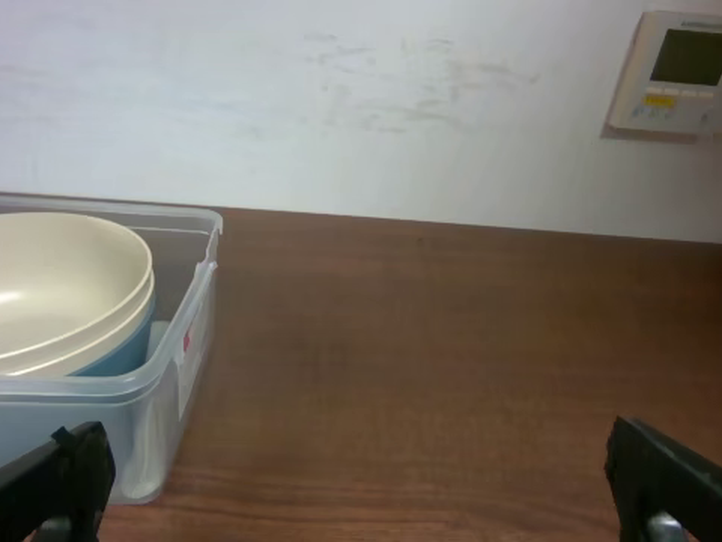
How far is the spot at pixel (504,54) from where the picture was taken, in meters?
Its depth is about 0.550 meters.

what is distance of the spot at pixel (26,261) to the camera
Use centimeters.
The camera is 33.8 centimeters from the spot at pixel (26,261).

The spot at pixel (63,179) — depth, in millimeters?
594 millimeters.

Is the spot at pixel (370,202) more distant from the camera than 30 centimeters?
yes

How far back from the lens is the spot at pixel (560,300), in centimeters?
It's 50.7 centimeters away.

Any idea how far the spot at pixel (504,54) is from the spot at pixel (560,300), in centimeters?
~27.9 centimeters

